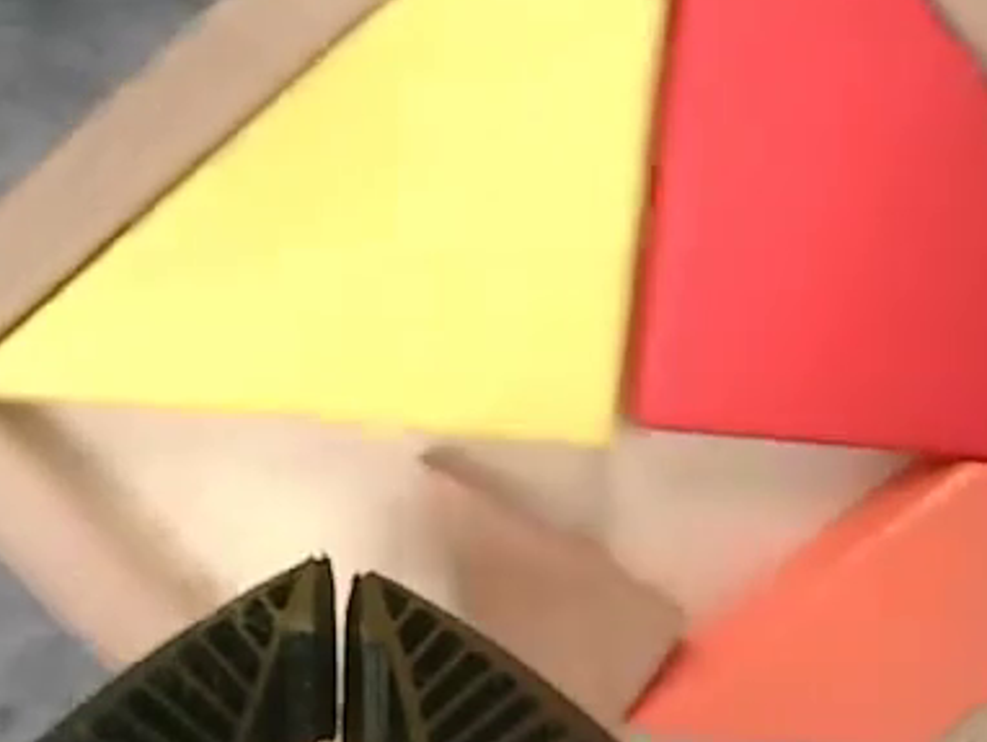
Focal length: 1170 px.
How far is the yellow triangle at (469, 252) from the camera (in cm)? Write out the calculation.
True size ≈ 4.7 cm
Edge pixels: (308, 71), (614, 415)
Apparent size = √((614 - 308)² + (415 - 71)²) = 460 px
Distance = focal length · true size / apparent size = 1170 · 4.7 / 460 = 12.0 cm
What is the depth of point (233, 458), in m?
0.133
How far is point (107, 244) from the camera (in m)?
0.123
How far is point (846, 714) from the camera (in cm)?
13.3
